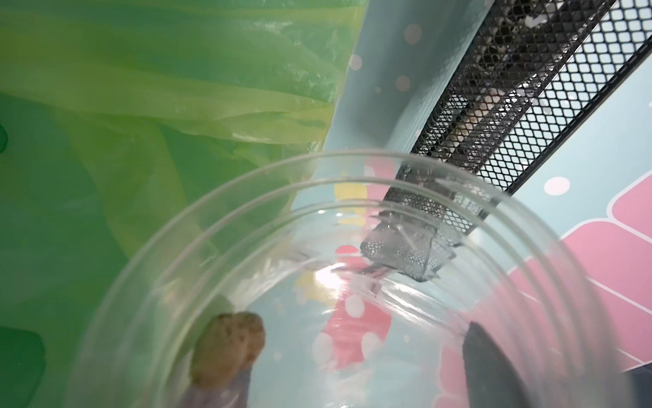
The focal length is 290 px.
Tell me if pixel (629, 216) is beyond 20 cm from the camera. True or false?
true

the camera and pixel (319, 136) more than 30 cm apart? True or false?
false

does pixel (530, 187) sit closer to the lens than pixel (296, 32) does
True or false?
false

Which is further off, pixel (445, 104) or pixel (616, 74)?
Pixel (445, 104), it's more distant.

